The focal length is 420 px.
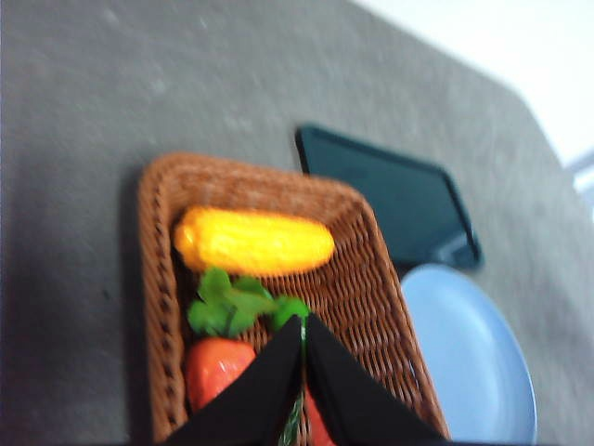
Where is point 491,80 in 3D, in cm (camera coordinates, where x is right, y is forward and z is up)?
(43.7, 101.6, 34.1)

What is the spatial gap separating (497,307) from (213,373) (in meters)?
0.42

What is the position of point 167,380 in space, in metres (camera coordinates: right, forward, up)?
(-0.068, 0.204, -0.076)

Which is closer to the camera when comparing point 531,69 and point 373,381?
point 373,381

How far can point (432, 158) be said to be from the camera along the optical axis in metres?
0.63

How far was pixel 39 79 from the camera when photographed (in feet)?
1.04

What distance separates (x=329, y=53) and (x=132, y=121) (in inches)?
13.61

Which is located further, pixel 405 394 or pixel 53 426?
pixel 405 394

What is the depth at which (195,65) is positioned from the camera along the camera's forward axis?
1.396ft

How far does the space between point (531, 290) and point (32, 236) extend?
1.998 ft

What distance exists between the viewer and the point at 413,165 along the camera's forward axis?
0.57 meters

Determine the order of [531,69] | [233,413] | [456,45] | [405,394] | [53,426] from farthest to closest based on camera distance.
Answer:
[531,69]
[456,45]
[405,394]
[53,426]
[233,413]

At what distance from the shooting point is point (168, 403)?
20.0 centimetres

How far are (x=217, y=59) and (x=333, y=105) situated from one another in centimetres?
15.8

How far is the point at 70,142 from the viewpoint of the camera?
12.10 inches

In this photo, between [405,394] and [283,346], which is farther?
[405,394]

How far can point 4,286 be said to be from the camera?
0.24 metres

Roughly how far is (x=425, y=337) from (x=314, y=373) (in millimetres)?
358

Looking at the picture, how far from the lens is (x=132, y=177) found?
1.057 ft

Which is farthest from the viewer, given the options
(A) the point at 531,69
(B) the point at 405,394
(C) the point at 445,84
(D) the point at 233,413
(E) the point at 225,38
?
(A) the point at 531,69

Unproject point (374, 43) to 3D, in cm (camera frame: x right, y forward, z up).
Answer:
(11.0, 71.0, 30.1)

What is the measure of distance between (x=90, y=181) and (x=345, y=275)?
209 millimetres

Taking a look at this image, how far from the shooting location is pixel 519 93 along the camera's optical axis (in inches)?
41.92
